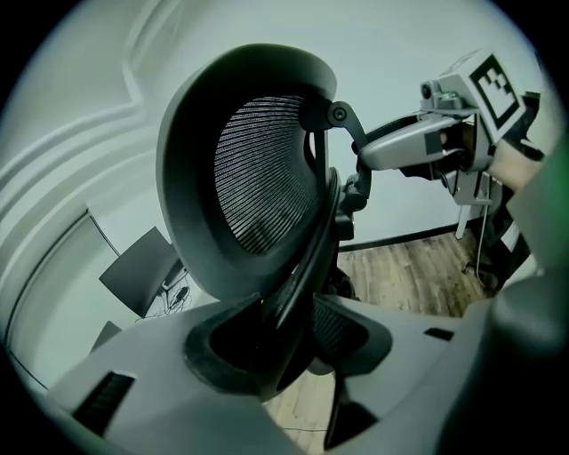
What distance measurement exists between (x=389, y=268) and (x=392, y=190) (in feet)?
1.999

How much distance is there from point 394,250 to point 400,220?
265 millimetres

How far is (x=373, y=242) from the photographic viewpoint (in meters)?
1.103

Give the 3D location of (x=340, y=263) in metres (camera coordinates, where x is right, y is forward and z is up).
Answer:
(0.512, 1.180, -0.344)

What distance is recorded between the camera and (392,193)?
821 millimetres

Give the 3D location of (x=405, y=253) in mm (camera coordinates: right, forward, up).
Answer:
(1005, 897, -227)

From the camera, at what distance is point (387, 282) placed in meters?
0.831

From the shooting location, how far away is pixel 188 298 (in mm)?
631

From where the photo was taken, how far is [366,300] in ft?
2.688

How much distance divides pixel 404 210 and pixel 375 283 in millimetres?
616

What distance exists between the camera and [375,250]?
1.089 meters

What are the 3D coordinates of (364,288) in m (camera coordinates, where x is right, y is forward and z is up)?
(0.600, 0.898, -0.476)

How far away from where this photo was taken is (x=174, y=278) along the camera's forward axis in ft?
2.768

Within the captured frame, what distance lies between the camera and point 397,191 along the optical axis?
2.621 feet

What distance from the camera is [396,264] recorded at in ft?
2.903
